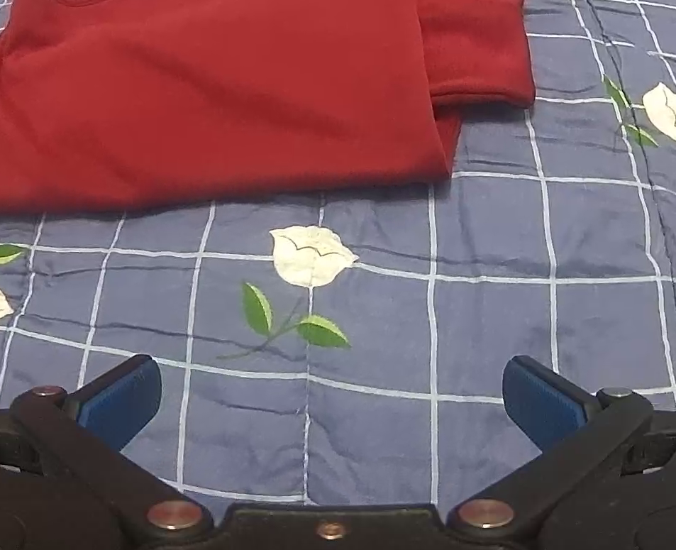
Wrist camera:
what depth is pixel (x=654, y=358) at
25.8 cm.

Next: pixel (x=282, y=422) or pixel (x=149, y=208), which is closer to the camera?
The closer one is pixel (x=282, y=422).

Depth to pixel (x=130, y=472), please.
Close to 6.6 cm.

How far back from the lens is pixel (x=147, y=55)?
It's about 35.1 cm away.

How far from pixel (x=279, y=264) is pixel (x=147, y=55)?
It's about 19.3 cm.

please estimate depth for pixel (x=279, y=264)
About 30.7 cm from the camera.

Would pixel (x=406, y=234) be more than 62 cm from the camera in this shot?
No.

